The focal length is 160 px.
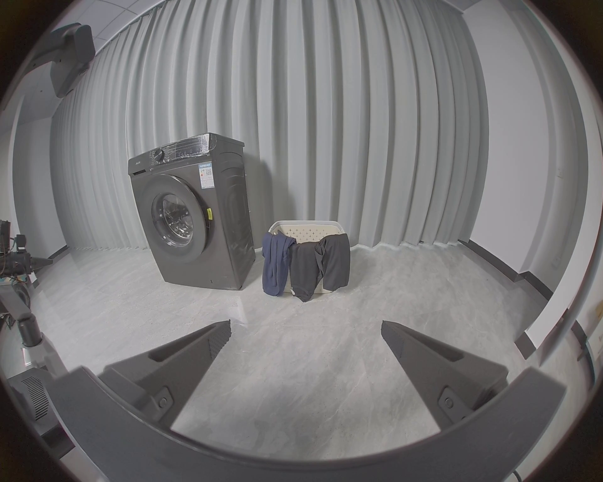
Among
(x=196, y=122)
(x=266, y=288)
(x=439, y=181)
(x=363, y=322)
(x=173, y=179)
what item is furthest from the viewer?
(x=439, y=181)

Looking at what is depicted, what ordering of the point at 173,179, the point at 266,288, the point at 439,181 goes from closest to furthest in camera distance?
1. the point at 173,179
2. the point at 266,288
3. the point at 439,181

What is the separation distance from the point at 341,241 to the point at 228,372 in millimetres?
725

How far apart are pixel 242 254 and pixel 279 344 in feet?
1.873

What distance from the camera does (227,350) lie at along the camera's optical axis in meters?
0.581

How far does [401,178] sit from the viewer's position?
1.134 m

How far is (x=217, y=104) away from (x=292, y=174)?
766 millimetres

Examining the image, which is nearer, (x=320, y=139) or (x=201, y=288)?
(x=201, y=288)

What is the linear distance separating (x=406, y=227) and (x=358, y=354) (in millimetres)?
1209

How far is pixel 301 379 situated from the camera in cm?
48.8

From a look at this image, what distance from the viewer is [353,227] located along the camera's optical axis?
1.298m

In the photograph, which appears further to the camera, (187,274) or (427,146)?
(427,146)

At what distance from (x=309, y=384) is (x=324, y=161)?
125.7 centimetres

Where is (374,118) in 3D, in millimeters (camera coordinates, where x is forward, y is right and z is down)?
(963, 529, -901)

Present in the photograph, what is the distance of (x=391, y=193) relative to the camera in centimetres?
122.4

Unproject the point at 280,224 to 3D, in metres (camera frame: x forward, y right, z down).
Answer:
(0.974, -0.129, -0.099)

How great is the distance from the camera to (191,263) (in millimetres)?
832

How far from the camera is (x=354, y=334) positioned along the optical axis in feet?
2.149

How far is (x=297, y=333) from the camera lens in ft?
2.221

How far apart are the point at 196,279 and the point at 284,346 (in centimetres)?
66.4

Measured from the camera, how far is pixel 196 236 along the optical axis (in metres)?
0.709

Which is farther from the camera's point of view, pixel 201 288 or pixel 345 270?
pixel 201 288

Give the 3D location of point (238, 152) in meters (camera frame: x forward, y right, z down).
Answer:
(0.850, -0.372, -0.516)
